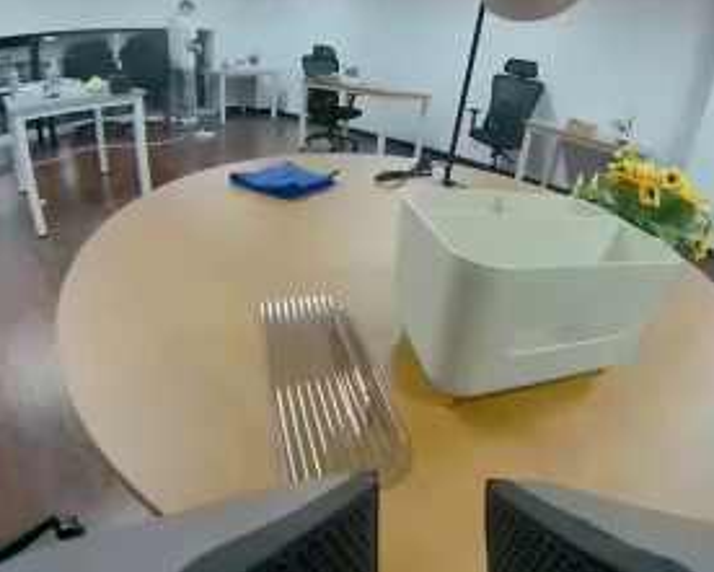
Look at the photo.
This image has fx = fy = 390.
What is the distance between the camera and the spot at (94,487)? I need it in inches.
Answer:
34.8
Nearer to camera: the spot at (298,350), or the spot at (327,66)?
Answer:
spot at (298,350)
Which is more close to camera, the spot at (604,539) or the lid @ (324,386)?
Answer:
spot at (604,539)
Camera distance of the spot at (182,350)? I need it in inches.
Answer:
12.4
